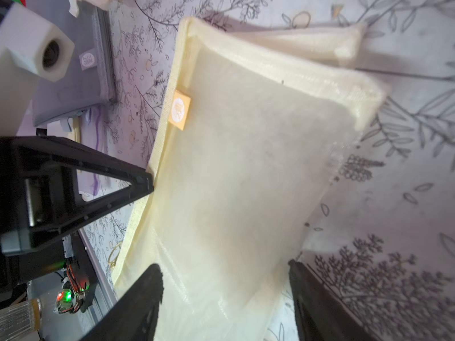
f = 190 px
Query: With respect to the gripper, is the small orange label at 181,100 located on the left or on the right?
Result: Left, that's it.
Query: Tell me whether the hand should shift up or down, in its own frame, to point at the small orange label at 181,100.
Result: Go up.
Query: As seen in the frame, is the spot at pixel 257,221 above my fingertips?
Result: Yes.
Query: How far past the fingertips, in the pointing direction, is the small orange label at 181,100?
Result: Something like 0.080m.
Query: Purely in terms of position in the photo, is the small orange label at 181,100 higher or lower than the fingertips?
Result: The small orange label at 181,100 is higher in the photo.
